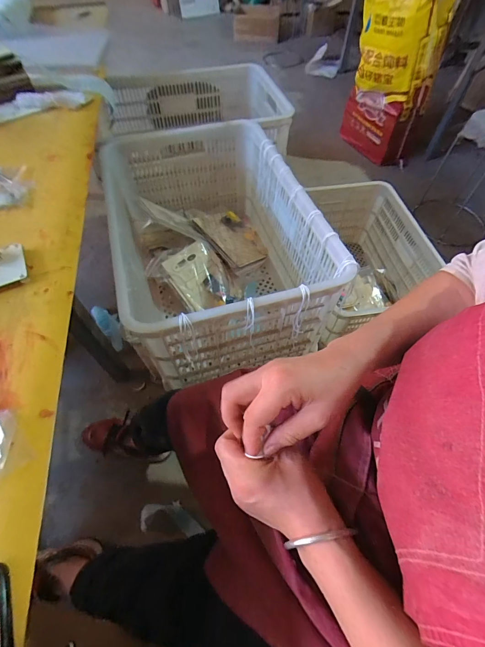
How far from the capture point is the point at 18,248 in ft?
1.444

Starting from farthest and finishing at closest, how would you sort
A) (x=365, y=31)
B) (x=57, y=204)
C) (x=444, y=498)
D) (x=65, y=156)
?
(x=365, y=31) → (x=65, y=156) → (x=57, y=204) → (x=444, y=498)

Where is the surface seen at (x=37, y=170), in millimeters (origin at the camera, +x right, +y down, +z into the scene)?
(-381, -284, 560)

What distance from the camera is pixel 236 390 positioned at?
293mm

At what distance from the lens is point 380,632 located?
235mm

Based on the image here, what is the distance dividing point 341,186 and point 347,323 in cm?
61.6

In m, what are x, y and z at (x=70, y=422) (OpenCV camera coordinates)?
(-0.578, 0.332, 1.012)

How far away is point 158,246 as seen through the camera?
919 mm

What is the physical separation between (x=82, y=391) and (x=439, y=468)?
1093mm

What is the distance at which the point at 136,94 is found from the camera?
1.046 m

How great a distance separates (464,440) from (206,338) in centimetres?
42.3

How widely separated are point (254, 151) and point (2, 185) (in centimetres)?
63.9

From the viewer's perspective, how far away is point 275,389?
0.270m

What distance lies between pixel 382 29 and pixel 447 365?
180.1 cm

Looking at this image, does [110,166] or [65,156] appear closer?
[65,156]

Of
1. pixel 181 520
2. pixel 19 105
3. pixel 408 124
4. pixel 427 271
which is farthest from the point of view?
pixel 408 124

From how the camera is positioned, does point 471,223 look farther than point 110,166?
Yes

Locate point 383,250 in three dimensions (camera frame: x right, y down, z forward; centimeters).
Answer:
(58.7, -30.5, 126.0)

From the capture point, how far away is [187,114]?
1174 mm

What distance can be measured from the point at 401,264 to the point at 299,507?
1173 mm

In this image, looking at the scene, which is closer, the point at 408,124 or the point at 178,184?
the point at 178,184

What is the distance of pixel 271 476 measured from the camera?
289mm

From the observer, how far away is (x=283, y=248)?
2.625 feet
